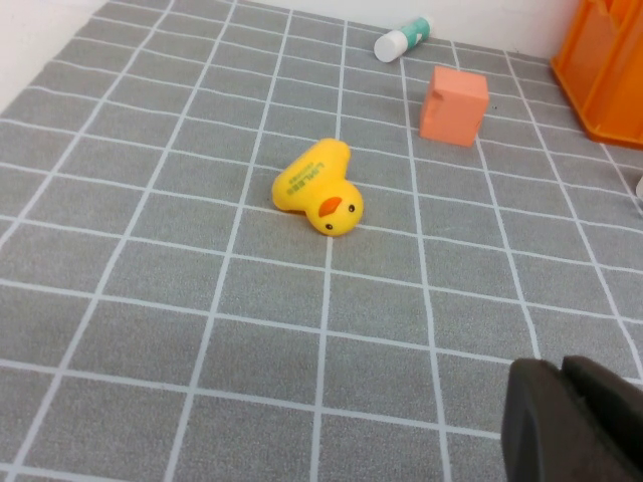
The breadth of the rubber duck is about 40 millimeters.
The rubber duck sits 292 millimeters from the camera.
